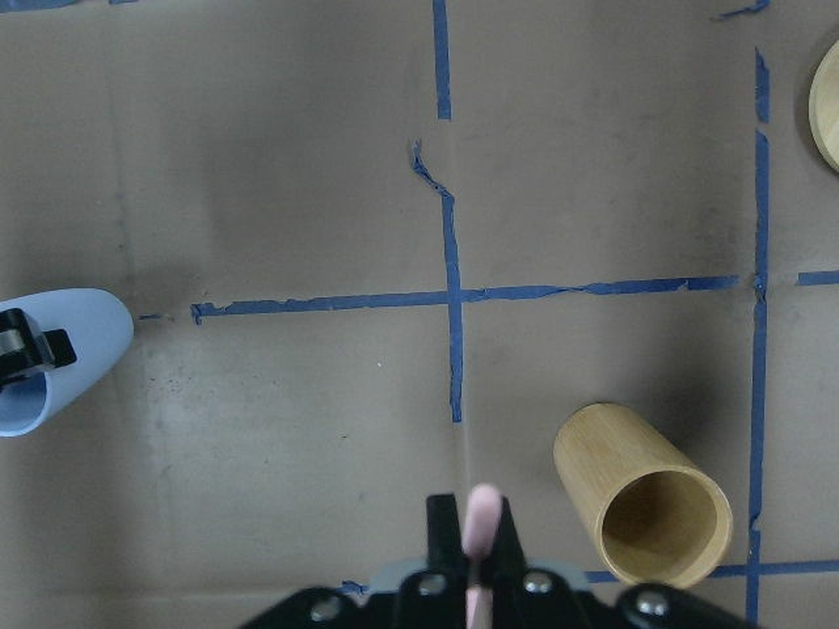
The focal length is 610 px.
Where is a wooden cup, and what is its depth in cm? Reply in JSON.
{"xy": [657, 518], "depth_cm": 43.1}
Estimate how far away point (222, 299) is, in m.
0.476
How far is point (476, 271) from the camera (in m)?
0.469
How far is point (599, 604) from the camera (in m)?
0.115
